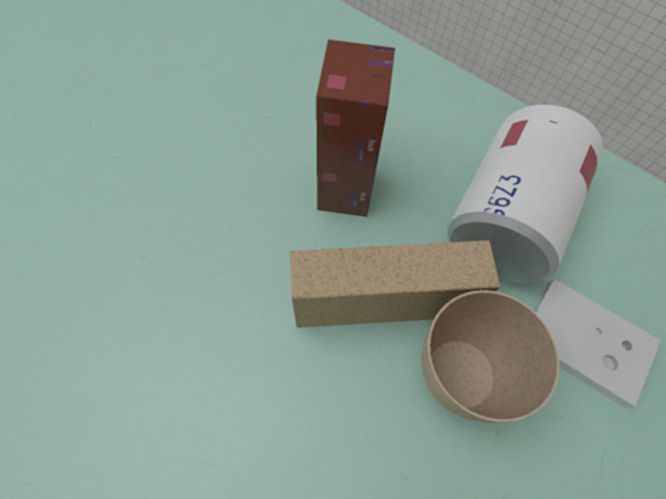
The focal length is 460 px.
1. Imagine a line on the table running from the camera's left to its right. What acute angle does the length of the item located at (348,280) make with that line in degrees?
4
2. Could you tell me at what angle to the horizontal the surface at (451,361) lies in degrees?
0
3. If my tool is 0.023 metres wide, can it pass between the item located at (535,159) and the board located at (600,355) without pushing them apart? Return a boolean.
false
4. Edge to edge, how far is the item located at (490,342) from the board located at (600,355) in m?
0.022
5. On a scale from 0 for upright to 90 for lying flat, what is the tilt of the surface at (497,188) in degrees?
56
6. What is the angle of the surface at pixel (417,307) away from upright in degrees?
0
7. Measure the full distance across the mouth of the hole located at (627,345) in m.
0.007
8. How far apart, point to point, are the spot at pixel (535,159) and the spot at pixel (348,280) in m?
0.146
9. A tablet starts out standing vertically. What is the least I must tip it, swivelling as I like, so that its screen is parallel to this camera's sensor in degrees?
65
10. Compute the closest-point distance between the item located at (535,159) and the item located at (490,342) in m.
0.039
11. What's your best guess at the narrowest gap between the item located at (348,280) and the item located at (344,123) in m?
0.054
